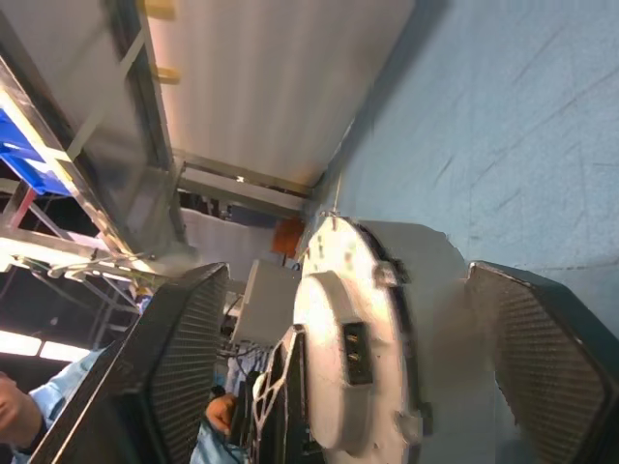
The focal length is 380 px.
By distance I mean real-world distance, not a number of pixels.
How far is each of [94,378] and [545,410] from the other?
80 millimetres

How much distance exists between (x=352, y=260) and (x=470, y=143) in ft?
0.724

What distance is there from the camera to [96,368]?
0.062m

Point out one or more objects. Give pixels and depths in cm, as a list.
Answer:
- housing (426, 338): 8.9 cm
- person (24, 417): 86.8 cm

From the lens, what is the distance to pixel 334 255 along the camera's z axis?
0.126 metres

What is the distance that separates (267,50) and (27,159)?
409 millimetres

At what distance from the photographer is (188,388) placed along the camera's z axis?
7.4 centimetres

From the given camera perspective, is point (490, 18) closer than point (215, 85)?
Yes

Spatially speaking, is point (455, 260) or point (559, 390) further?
point (455, 260)

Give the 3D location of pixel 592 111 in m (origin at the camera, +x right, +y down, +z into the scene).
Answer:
(0.137, -0.060, 0.181)

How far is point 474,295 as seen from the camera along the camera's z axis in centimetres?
9.5

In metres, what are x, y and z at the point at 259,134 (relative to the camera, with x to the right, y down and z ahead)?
(-0.104, -0.226, 0.859)

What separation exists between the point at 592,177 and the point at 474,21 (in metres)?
0.228

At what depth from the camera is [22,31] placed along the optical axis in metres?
0.353

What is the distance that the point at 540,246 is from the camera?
191mm

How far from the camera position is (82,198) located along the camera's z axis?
59.2 centimetres

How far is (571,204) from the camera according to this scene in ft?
0.587

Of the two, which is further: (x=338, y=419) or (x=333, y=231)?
(x=333, y=231)
